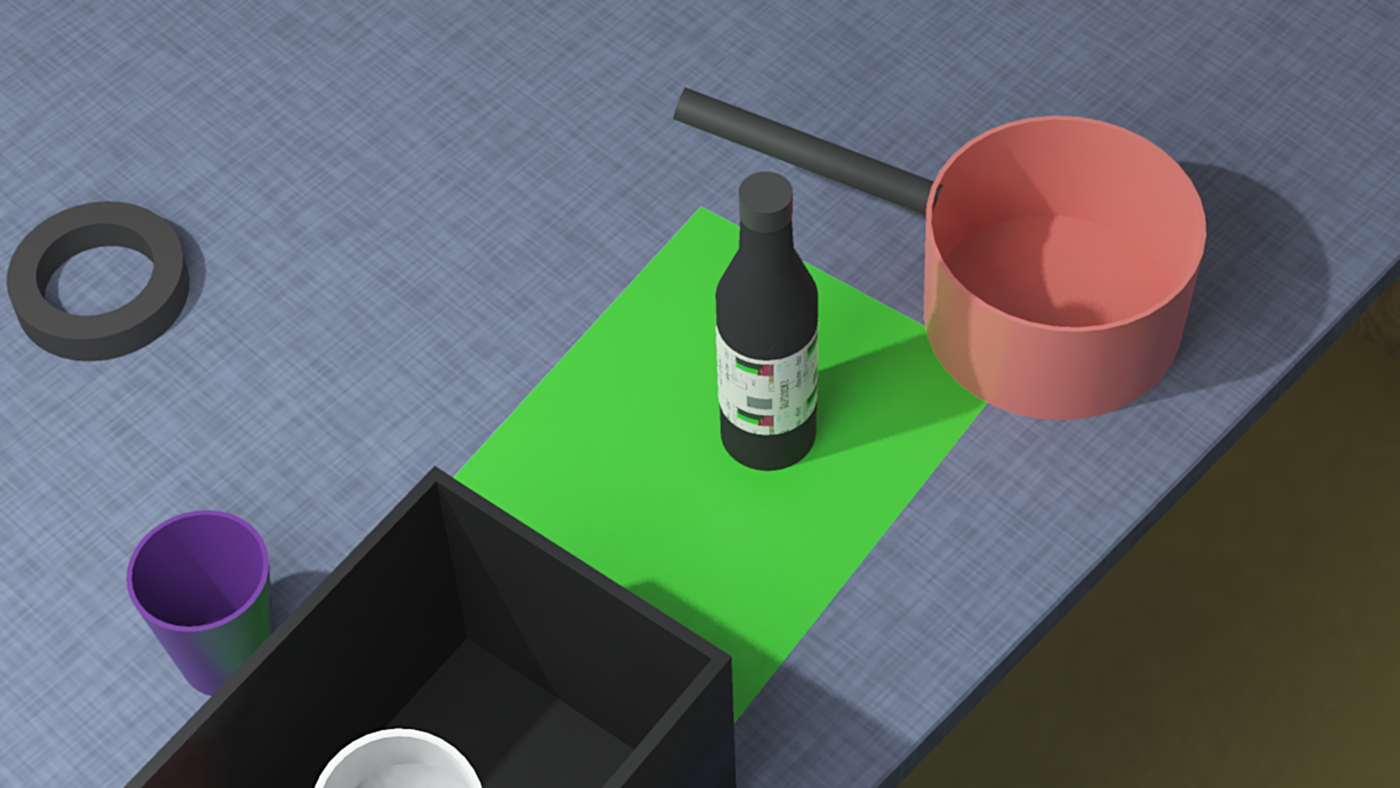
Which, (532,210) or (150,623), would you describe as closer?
(150,623)

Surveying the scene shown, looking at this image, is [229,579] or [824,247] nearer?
[229,579]

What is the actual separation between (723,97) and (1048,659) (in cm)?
68.3

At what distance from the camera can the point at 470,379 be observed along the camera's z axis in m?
1.636

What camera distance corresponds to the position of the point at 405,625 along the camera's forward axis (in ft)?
4.737

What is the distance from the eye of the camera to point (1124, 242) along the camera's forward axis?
5.514 ft

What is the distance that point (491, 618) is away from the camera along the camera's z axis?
147.6 cm

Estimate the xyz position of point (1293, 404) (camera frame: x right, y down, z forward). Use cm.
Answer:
(54.4, 1.0, 236.5)

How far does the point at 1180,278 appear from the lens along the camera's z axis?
163.5cm

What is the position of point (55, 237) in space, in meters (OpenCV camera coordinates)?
(-0.420, -0.102, 1.682)

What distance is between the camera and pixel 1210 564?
2.268 meters

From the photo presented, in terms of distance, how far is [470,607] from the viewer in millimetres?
1485

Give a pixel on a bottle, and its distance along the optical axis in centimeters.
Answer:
(767,334), 147.6 centimeters

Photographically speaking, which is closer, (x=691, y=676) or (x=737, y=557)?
(x=691, y=676)

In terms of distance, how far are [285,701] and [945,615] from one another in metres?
0.399

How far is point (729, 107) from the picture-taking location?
5.261 feet

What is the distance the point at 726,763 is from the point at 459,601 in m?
0.194

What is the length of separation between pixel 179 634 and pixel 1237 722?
3.493 ft
